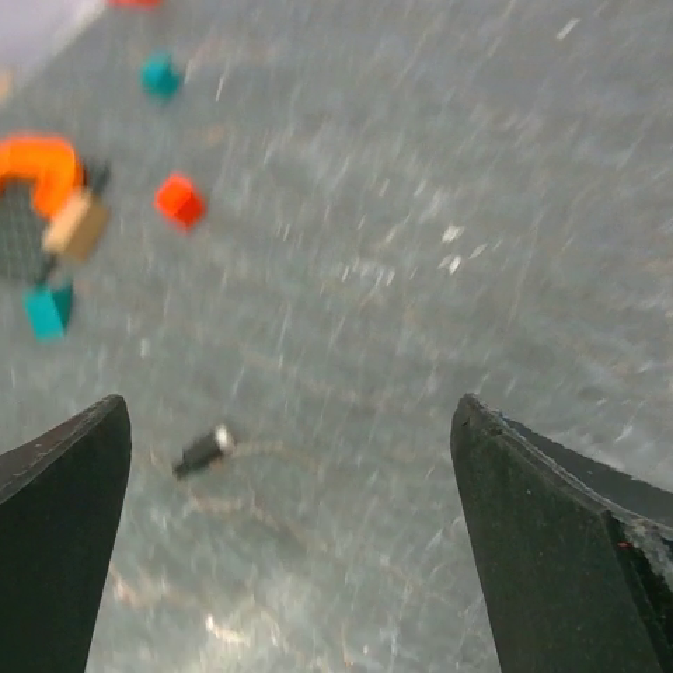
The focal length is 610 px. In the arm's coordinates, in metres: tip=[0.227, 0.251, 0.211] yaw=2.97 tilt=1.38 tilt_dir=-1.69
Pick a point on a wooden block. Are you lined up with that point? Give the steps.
Wooden block: at (75, 230)
Spot straight below the gripper: (395, 543)
Gap right in the image ~ -0.231 m
Gap up in the image ~ 0.243 m
Image right, in the arm's axes = (cos(yaw), sin(yaw)) = (cos(2.97), sin(2.97)) = (-0.985, 0.171)
Image up, in the arm's axes = (-sin(yaw), cos(yaw)) = (-0.171, -0.985)
Move = gap right * image right + gap up * image up = -0.231 * (-0.985, 0.171) + 0.243 * (-0.171, -0.985) = (0.186, -0.279) m
Goal = tip + move = (0.227, 0.251) + (0.186, -0.279) = (0.413, -0.028) m
Distance to move = sqrt(0.186**2 + (-0.279)**2) = 0.335 m
Lined up (within 0.02 m)? 0.335 >= 0.02, so no
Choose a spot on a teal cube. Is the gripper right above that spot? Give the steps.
Teal cube: at (49, 300)
Spot straight below the gripper: (395, 543)
Gap right in the image ~ -0.242 m
Gap up in the image ~ 0.181 m
Image right, in the arm's axes = (cos(yaw), sin(yaw)) = (cos(2.97), sin(2.97)) = (-0.985, 0.171)
Image up, in the arm's axes = (-sin(yaw), cos(yaw)) = (-0.171, -0.985)
Move = gap right * image right + gap up * image up = -0.242 * (-0.985, 0.171) + 0.181 * (-0.171, -0.985) = (0.207, -0.220) m
Goal = tip + move = (0.227, 0.251) + (0.207, -0.220) = (0.434, 0.031) m
Distance to move = sqrt(0.207**2 + (-0.220)**2) = 0.302 m
Lined up (within 0.02 m)? 0.302 >= 0.02, so no
